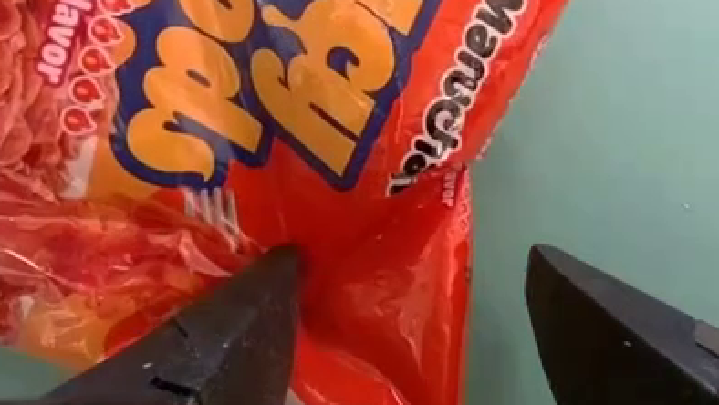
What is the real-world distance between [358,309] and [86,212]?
48mm

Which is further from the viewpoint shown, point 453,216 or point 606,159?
point 606,159

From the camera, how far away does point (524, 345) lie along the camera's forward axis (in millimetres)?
116

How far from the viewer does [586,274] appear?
93 millimetres

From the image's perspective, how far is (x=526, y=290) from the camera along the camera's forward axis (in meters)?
0.109

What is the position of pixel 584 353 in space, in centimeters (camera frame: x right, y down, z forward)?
(3.3, 2.2, 8.6)

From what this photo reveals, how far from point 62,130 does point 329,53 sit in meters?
0.045

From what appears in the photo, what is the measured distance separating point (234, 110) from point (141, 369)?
4.6 centimetres

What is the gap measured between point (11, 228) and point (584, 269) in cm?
9.3

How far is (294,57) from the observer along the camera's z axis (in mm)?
92

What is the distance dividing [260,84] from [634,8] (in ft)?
0.320

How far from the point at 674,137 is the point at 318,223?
0.083 meters

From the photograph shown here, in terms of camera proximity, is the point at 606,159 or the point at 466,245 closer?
the point at 466,245

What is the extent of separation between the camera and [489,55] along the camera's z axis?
93 millimetres

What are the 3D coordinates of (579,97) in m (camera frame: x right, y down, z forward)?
(0.050, -0.024, 0.133)

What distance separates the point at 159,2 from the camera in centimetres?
9.3

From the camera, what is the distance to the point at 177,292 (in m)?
0.099

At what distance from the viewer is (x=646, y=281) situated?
0.118 m

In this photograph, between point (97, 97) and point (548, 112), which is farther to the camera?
point (548, 112)

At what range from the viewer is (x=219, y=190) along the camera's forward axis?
9.9 cm

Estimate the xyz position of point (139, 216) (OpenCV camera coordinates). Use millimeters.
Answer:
(-36, 2, 100)
